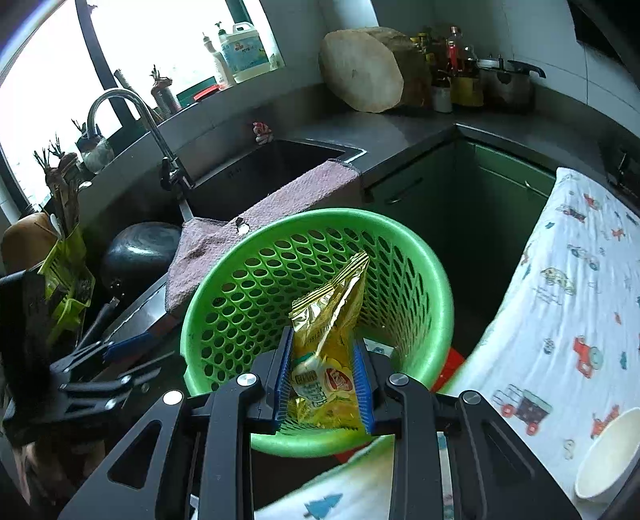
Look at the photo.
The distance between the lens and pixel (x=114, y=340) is 30.6 centimetres.
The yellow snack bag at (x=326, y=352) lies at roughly 11.2 centimetres from the camera.
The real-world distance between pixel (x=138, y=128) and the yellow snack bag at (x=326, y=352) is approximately 89.7 centimetres.
